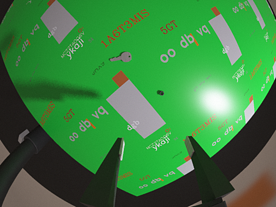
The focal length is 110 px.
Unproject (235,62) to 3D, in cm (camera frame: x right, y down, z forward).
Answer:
(29.4, -12.3, 22.7)

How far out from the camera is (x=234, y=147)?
1541mm

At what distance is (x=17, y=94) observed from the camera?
1.058m

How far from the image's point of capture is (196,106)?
0.869ft

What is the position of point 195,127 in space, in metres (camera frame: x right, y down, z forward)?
(0.163, 0.067, 0.285)

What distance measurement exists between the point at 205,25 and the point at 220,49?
77 mm

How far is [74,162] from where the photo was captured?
1459 millimetres

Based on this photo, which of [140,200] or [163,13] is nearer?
[163,13]

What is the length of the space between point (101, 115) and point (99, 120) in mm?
15

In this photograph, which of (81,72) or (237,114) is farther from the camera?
(237,114)

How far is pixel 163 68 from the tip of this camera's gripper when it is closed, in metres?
0.156

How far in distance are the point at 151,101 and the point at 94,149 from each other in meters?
0.219

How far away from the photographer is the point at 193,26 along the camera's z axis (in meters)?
0.201

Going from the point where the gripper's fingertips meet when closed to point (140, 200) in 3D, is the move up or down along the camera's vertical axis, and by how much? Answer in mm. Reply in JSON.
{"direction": "down", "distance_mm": 2239}

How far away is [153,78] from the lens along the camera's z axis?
0.786ft

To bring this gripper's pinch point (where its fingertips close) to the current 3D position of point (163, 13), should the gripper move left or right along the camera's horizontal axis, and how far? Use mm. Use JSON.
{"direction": "right", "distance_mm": 33}

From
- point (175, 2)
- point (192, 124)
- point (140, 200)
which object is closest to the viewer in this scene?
point (175, 2)

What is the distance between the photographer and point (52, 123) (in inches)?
10.54

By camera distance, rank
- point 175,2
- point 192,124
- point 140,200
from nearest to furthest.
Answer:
point 175,2 → point 192,124 → point 140,200

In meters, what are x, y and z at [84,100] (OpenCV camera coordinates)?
(-0.129, -0.009, 0.249)

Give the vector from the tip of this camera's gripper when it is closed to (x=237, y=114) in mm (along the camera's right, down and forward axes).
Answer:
(327, -15, 128)

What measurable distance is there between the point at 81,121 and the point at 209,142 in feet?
1.334

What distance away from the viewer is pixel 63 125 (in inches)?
10.63

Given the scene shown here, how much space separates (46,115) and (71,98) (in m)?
0.120

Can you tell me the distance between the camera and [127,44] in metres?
0.215

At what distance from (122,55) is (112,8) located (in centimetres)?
12.2
